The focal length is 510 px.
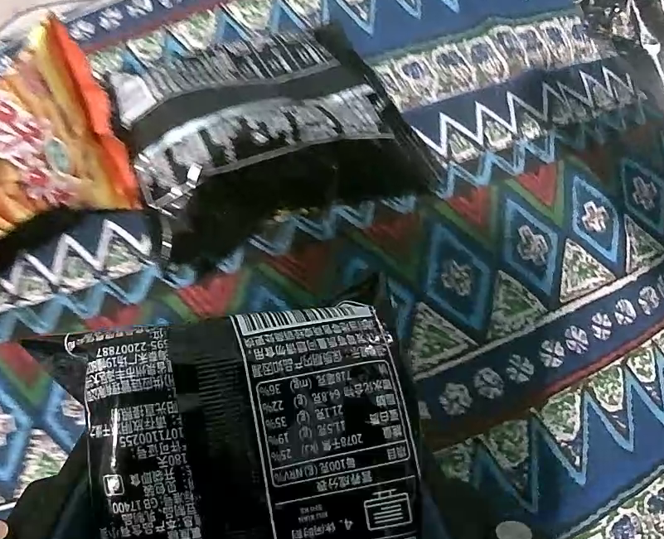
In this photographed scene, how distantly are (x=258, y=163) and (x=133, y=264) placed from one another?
6.2 cm

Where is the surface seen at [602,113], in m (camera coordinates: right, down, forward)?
(0.131, -0.074, 0.211)

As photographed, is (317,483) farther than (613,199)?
No

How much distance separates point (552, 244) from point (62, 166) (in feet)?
0.599

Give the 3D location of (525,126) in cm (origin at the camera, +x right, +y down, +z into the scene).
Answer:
(8.6, -6.3, 20.7)

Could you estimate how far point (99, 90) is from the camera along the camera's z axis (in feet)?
0.511

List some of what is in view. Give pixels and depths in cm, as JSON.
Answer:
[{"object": "black snack packet", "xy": [252, 512], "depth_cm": 8.6}, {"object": "patterned cloth", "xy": [541, 256], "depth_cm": 18.9}]

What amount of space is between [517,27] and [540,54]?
1.7cm

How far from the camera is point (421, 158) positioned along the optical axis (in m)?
0.182

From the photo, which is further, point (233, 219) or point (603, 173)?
point (603, 173)

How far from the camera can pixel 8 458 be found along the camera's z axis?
140 millimetres

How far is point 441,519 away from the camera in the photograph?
0.083 meters

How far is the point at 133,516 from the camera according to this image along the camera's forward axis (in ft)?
0.268

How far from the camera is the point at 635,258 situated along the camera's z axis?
190 mm

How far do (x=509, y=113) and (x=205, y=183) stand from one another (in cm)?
13.8

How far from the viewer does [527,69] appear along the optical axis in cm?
21.4

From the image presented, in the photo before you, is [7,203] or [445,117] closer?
[7,203]

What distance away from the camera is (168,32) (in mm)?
202
